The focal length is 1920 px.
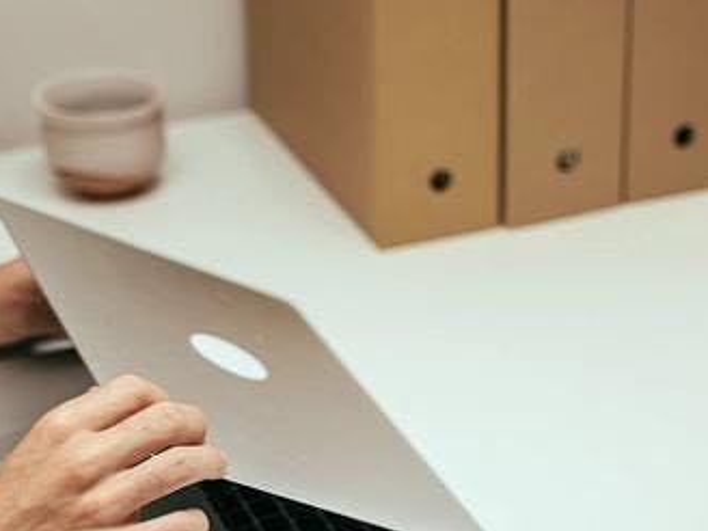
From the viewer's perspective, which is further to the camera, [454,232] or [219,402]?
[454,232]

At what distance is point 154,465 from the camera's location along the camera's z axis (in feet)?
3.79

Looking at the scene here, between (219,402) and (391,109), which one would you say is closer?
(219,402)

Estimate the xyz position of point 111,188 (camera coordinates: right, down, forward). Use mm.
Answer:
(-224, -71, 1764)

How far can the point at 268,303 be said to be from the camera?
1.50 m

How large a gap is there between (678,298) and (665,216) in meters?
0.17

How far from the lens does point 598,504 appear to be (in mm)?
1314

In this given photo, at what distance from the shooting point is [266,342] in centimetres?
142

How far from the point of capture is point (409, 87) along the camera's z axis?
64.6 inches

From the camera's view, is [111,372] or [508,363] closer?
[111,372]

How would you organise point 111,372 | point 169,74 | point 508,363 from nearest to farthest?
point 111,372, point 508,363, point 169,74

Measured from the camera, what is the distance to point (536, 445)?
1.39 m

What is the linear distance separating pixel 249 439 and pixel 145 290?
0.69 feet

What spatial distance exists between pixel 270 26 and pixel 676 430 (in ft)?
2.20

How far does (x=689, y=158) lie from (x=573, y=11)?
20cm

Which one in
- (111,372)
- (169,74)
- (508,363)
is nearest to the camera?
(111,372)

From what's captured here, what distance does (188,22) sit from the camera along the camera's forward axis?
1944mm

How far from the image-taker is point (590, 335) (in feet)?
5.04

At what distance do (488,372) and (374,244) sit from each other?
250mm

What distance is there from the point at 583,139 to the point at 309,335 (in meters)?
0.38

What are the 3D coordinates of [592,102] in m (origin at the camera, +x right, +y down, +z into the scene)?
(0.21, -0.15, 1.71)

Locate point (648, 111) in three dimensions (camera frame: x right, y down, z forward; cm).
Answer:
(27, -14, 173)

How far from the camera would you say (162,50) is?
6.38 ft
